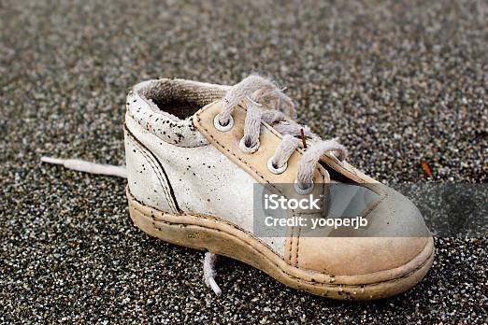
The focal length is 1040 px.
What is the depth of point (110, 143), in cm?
51.9
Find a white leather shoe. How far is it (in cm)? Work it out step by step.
Position in the image: (223, 178)
Opposite edges: (125, 120), (425, 271)
Apparent span = sqrt((425 - 125)**2 + (271 - 120)**2) = 336 px
Real span ~ 13.1 cm
Distance from the camera = focal length * real span / apparent span = 1040 * 13.1 / 336 = 40.5 cm
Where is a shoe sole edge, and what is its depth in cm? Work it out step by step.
Position in the image: (272, 261)
Opposite edges: (132, 219), (412, 286)
Apparent span = sqrt((412 - 132)**2 + (286 - 219)**2) = 288 px
Real span ~ 11.4 cm
Distance from the camera = focal length * real span / apparent span = 1040 * 11.4 / 288 = 41.2 cm
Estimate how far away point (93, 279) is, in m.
0.423
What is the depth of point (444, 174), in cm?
47.6
